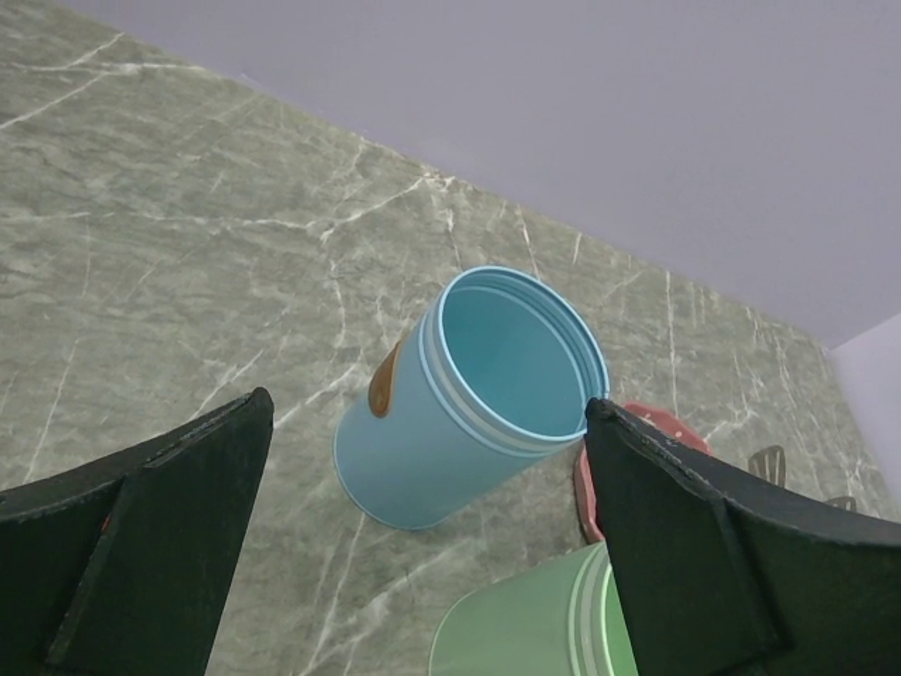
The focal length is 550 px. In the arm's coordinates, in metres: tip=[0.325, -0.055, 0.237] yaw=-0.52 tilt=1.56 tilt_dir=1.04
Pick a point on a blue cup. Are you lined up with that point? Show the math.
Blue cup: at (404, 437)
Going straight down, the gripper lands at: (244, 591)
Gap right in the picture: about 0.047 m
Gap up in the picture: about 0.061 m
Picture right, in the arm's axes = (cos(yaw), sin(yaw)) = (cos(-0.52), sin(-0.52)) = (0.868, -0.497)
Picture up, in the arm's axes = (-sin(yaw), cos(yaw)) = (0.497, 0.868)
Move = gap right * picture right + gap up * picture up = 0.047 * (0.868, -0.497) + 0.061 * (0.497, 0.868) = (0.071, 0.030) m
Goal = tip + move = (0.325, -0.055) + (0.071, 0.030) = (0.396, -0.025) m
Length of the move = sqrt(0.071^2 + 0.030^2) = 0.077 m
Lined up (within 0.02 m)? 0.077 >= 0.02, so no
